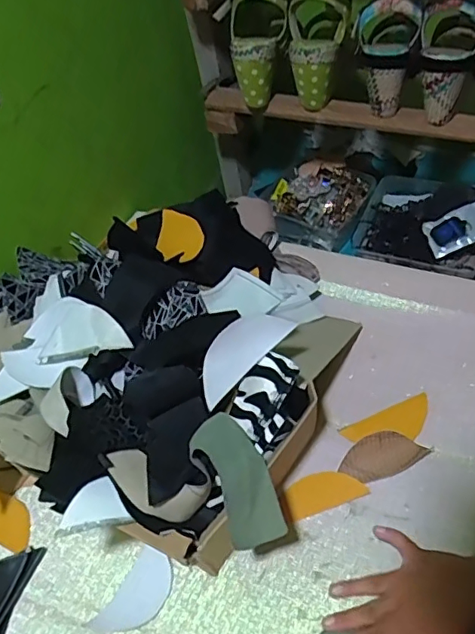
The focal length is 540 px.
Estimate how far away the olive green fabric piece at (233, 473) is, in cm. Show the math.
Opposite edges: (209, 418), (269, 544)
Actual span ≈ 11.8 cm
Apparent span = sqrt((269 - 209)^2 + (544 - 418)^2) = 140 px
Depth = focal length * actual span / apparent span = 540 * 11.8 / 140 = 45.5 cm
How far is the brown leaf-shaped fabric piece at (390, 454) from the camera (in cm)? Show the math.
Opposite edges: (338, 471), (415, 443)
Actual span ≈ 8.7 cm
Apparent span = sqrt((415 - 338)^2 + (471 - 443)^2) = 82 px
Depth = focal length * actual span / apparent span = 540 * 8.7 / 82 = 57.3 cm
